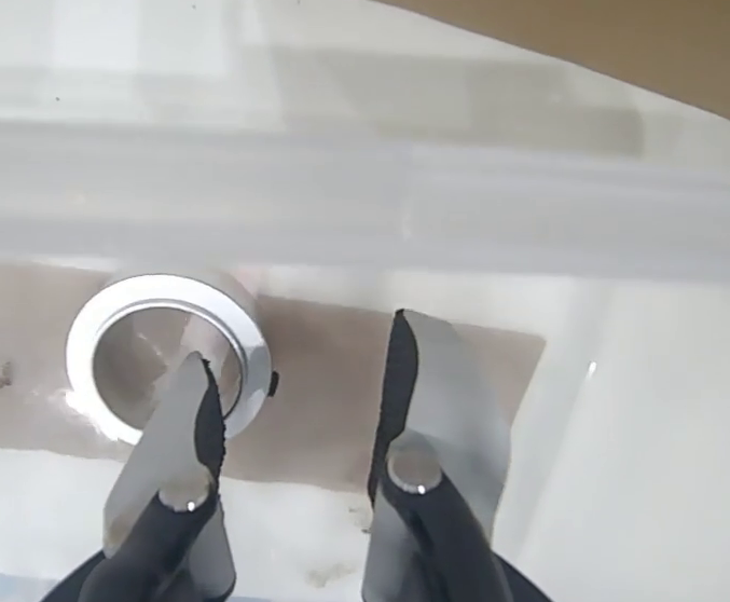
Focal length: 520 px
**At what distance from the camera does the spot at pixel (301, 590) appear (centimetres)?**
approximately 17.4 cm

**At what distance from the camera does the spot at pixel (687, 517) appear (centimetres)?**
approximately 19.2 cm

**At what distance from the camera does the spot at pixel (157, 580) appear (centimetres)?**
approximately 6.6 cm

**At what distance from the camera does the spot at pixel (425, 460) appear (centimetres)?**
approximately 8.7 cm

**At what distance from the camera does the spot at pixel (540, 519) appear (centimetres)?**
approximately 18.0 cm

